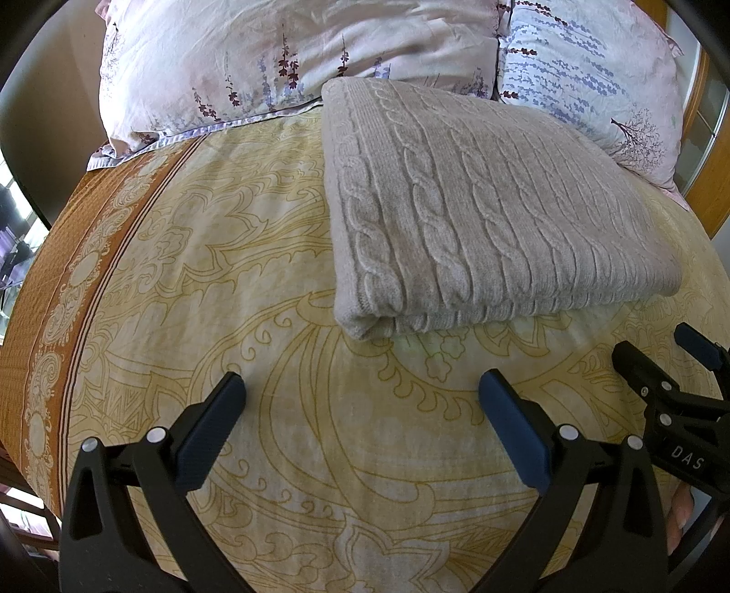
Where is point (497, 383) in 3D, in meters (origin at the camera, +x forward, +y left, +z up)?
(0.094, -0.050, -0.032)

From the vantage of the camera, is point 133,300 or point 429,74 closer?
point 133,300

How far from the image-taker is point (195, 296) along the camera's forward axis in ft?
0.45

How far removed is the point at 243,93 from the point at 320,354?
0.28 m

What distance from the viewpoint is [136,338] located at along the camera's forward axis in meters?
0.12

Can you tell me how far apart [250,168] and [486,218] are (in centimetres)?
18.7

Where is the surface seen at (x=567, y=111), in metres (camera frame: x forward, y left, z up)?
(0.204, -0.237, 0.216)

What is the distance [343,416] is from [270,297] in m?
0.07

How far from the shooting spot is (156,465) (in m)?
0.05

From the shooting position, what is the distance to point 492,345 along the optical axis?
0.403 feet

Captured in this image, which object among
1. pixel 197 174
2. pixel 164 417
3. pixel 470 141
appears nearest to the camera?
pixel 164 417

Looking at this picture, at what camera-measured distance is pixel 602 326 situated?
12.5cm

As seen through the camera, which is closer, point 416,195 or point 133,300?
point 416,195

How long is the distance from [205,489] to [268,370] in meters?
0.06

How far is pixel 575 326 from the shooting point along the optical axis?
0.13 meters

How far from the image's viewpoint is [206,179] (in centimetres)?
19.8

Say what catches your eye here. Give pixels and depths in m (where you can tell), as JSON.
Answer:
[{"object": "yellow patterned bedspread", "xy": [228, 283], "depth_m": 0.140}, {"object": "beige cable-knit sweater", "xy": [479, 215]}]

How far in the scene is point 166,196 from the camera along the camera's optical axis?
192mm
